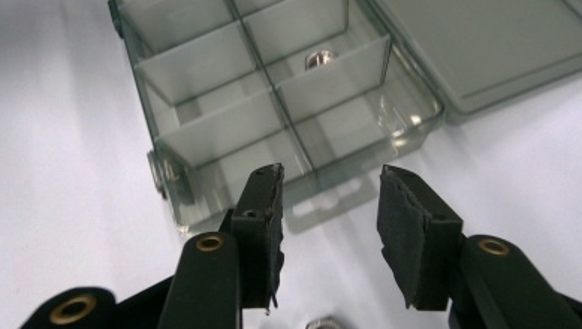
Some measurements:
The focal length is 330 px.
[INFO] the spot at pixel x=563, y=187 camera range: 164 mm.
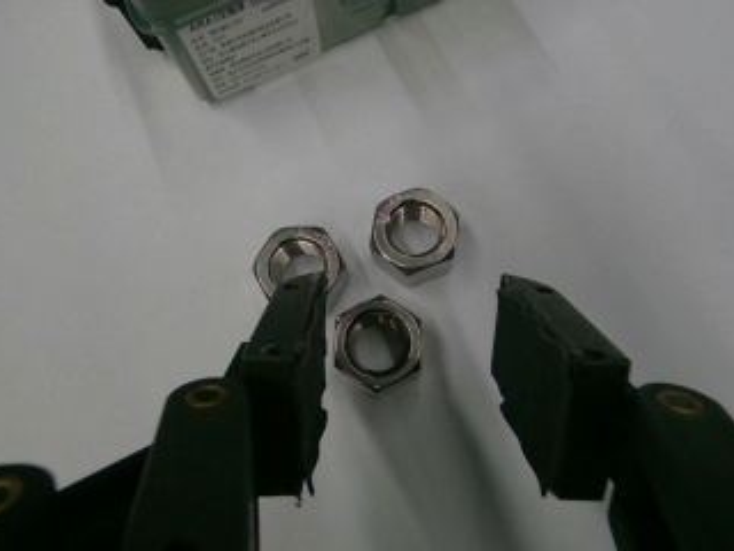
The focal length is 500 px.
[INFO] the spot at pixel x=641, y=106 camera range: 143 mm.
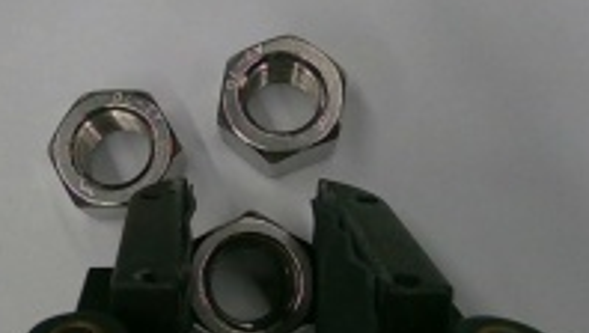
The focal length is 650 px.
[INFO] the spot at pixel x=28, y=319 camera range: 111 mm.
